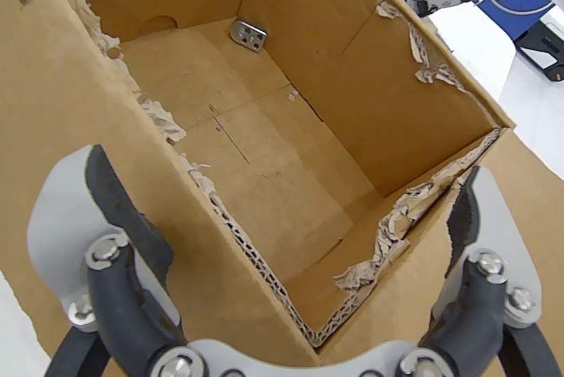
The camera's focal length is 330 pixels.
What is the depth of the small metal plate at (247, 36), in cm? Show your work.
Actual size ~ 4.6 cm
Opposite edges: (230, 28), (264, 43)
Size in pixels = sqrt((264 - 230)**2 + (43 - 28)**2) = 37 px
Depth = focal length * actual size / size in pixels = 330 * 4.6 / 37 = 41.0 cm
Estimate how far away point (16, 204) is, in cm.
15.8
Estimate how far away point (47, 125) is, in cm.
14.9
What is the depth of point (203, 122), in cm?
33.8
